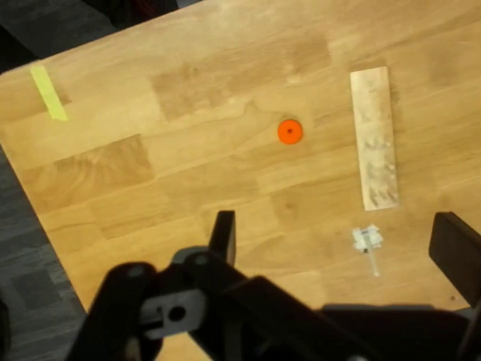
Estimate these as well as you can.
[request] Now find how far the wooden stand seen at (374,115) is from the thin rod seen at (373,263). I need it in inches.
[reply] 9.8 inches
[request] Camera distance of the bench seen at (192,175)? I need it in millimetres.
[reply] 600 millimetres
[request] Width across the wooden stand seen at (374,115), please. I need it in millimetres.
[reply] 56 millimetres
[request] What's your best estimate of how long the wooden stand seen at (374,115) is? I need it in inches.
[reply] 8.6 inches
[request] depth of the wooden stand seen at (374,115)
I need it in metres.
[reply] 0.547 metres
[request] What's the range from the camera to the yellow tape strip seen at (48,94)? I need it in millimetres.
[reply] 577 millimetres
